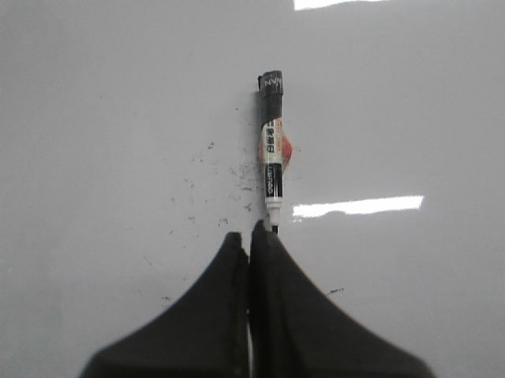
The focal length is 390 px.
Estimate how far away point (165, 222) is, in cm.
34.1
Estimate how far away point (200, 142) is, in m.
0.351
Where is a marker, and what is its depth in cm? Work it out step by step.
Location: (271, 80)
Endpoints: (259, 152), (281, 151)
Apparent span = sqrt((281 - 259)**2 + (152 - 151)**2) = 22 px
Physical span ~ 1.9 cm
Distance = focal length * physical span / apparent span = 390 * 1.9 / 22 = 33.7 cm
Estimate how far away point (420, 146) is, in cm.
34.4
